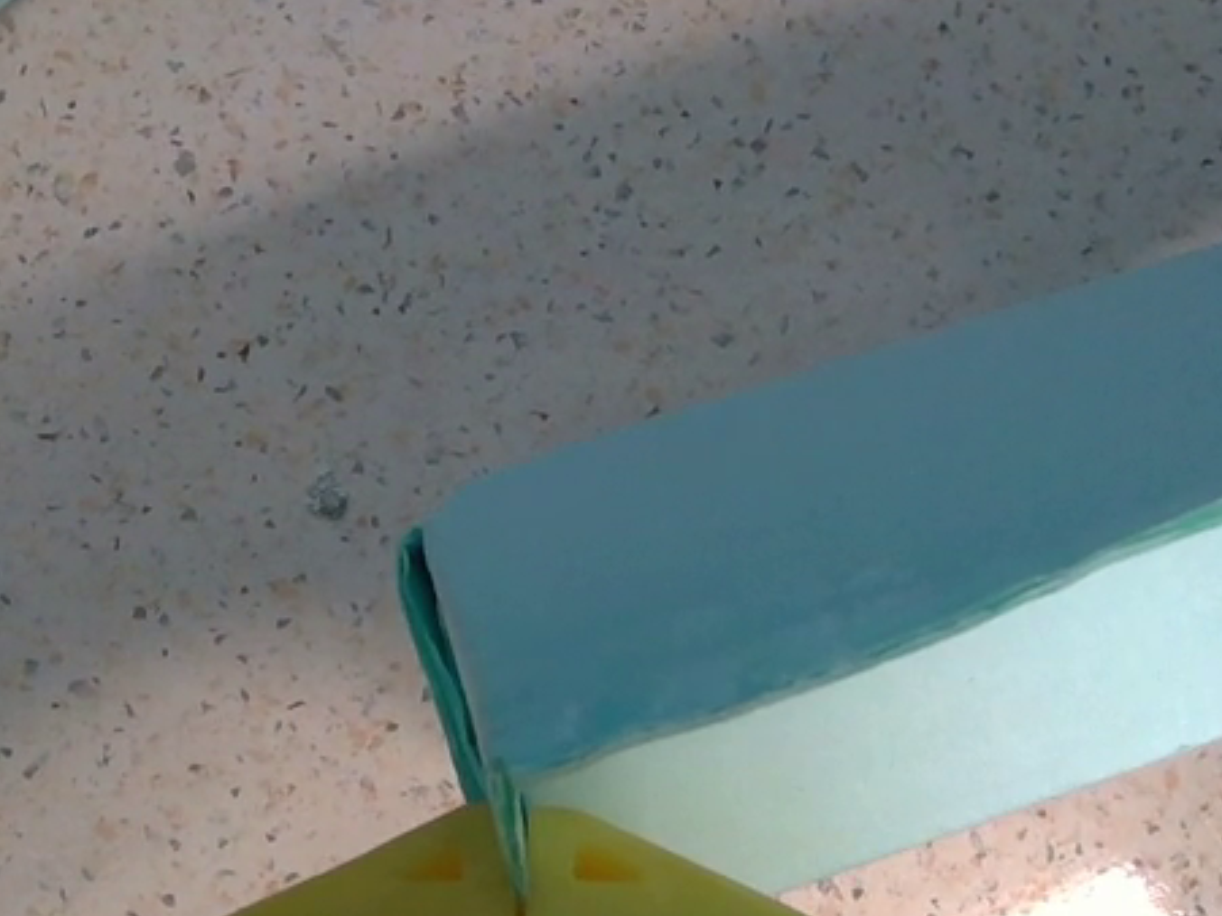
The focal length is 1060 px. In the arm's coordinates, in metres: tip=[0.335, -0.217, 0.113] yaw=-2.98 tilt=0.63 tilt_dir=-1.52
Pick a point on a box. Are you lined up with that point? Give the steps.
Box: pixel (917, 540)
Going straight down, the gripper lands at: (481, 752)
Offset right in the image ≈ 0.034 m
Offset up in the image ≈ 0.029 m
Image right, in the arm's axes = (cos(yaw), sin(yaw)) = (cos(-2.98), sin(-2.98)) = (-0.987, -0.161)
Image up, in the arm's axes = (-sin(yaw), cos(yaw)) = (0.161, -0.987)
Move = offset right × image right + offset up × image up = 0.034 × (-0.987, -0.161) + 0.029 × (0.161, -0.987) = (-0.029, -0.034) m
Goal = tip + move = (0.335, -0.217) + (-0.029, -0.034) = (0.306, -0.251) m
Length of the move = √((-0.029)² + (-0.034)²) = 0.045 m
Lined up (within 0.02 m)? 0.045 ≥ 0.02, so no
